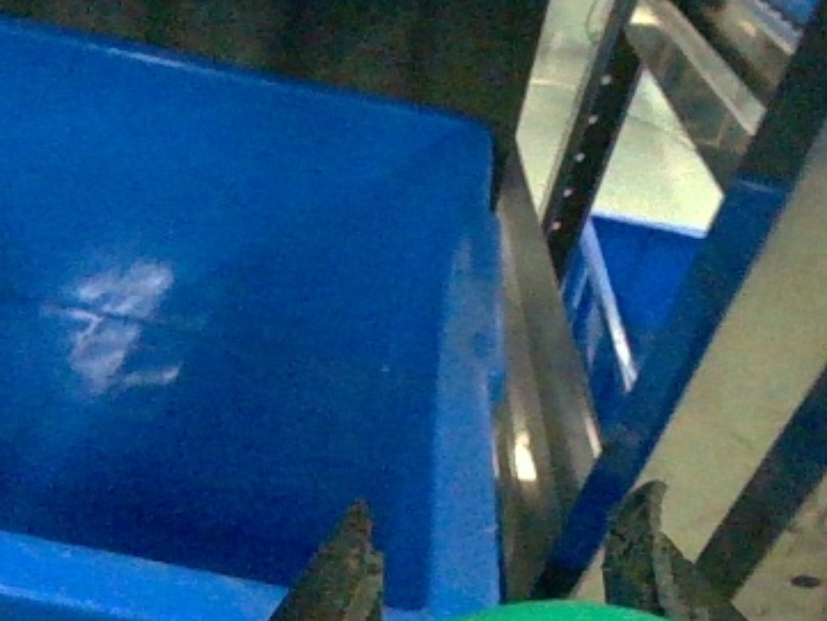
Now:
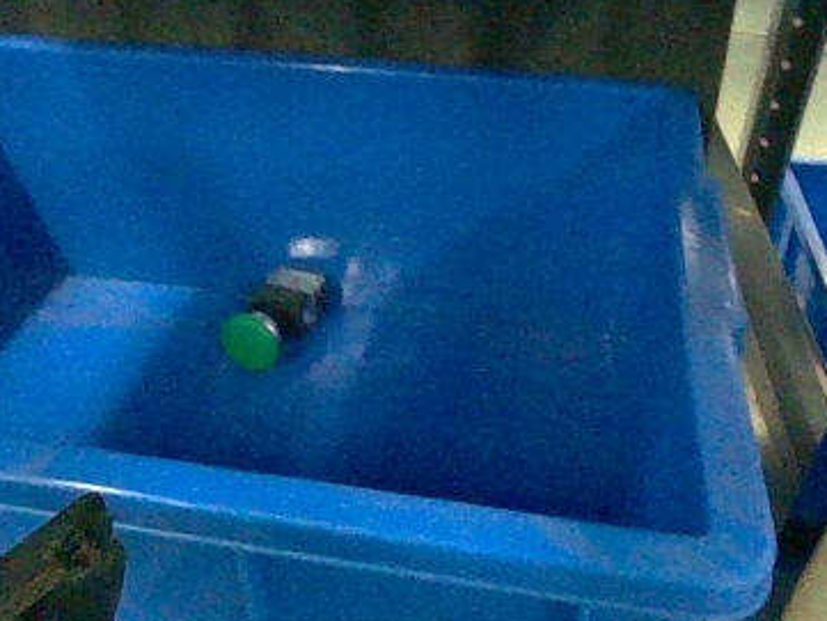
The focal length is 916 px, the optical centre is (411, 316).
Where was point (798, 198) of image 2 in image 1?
[595, 250]
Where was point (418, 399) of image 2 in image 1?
[171, 422]
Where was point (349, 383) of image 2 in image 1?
[96, 399]
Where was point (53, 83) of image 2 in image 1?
out of view
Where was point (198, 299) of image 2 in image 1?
out of view
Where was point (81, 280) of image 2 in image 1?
out of view
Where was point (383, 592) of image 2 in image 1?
out of view
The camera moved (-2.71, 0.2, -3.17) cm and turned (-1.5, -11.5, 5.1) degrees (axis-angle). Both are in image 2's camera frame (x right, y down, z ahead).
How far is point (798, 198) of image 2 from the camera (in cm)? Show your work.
Same point in image 1: (595, 250)
Lens distortion: small
With the camera's turn undone = (595, 250) rotated by (1.5, 11.5, -5.1) degrees = (789, 195)
Disparity in x = 789 - 798 = -9 px, too small to triangulate
Estimated depth ≈ 108.1 cm
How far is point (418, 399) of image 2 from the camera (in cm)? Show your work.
Same point in image 1: (171, 422)
Lens distortion: small
With the camera's turn undone = (171, 422) rotated by (1.5, 11.5, -5.1) degrees = (369, 407)
Disparity in x = 369 - 418 = -49 px
Pixels from centre = 369 - 411 = -42 px
Depth = (focal length × move right - pixels from centre × move ahead) / disparity = (916 × (-2.71) - (-42) × (-3.17)) / (-49) = (-2482.36 - 133.14) / (-49) = -2615.5 / (-49) = 53.4 cm
